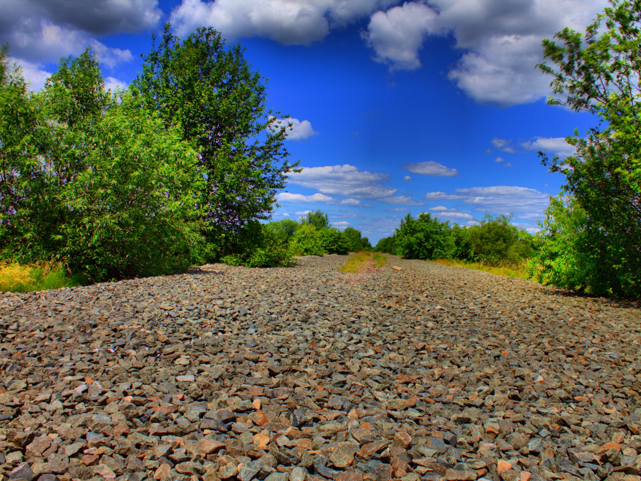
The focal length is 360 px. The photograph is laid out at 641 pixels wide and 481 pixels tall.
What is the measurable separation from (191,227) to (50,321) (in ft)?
24.2

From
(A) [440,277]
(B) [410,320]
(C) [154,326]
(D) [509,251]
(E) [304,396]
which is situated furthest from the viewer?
(D) [509,251]

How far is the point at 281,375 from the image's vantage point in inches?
158

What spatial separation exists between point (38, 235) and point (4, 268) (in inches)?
52.9

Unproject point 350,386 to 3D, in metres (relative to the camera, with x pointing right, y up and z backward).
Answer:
(0.32, -1.58, -3.87)

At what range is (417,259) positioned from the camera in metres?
33.9

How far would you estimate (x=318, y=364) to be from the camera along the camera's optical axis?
4.41 metres

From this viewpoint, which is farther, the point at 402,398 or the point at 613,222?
the point at 613,222

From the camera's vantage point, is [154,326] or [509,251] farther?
[509,251]

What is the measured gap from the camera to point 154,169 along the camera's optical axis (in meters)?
11.4

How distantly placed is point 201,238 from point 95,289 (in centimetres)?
518

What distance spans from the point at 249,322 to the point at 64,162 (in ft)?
27.4

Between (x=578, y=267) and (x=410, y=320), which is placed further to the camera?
(x=578, y=267)

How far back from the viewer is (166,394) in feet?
11.2

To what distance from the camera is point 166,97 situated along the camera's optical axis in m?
17.2

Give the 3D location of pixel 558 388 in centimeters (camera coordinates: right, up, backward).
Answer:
(269, -168, -399)

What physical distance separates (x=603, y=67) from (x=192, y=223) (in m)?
15.0

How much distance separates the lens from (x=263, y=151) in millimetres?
18650

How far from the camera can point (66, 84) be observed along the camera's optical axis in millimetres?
11438

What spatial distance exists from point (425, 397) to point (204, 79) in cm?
1861

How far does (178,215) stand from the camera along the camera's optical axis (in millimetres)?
12042

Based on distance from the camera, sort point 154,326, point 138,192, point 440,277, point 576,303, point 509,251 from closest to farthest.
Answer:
point 154,326, point 576,303, point 138,192, point 440,277, point 509,251

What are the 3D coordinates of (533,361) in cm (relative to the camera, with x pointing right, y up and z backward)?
(292, -165, -484)
